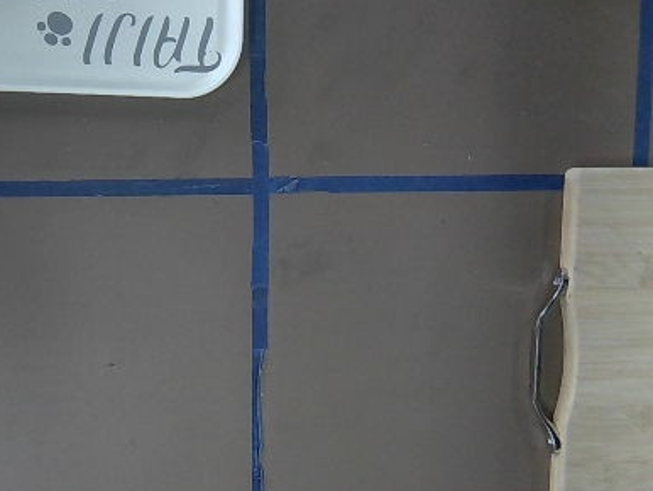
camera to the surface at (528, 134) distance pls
Approximately 19.6 in
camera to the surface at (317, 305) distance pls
Approximately 19.2 in
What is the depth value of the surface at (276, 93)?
Approximately 18.6 in
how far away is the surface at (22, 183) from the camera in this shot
Approximately 17.9 in
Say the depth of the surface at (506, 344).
Approximately 19.9 in
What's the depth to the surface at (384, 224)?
Approximately 19.2 in
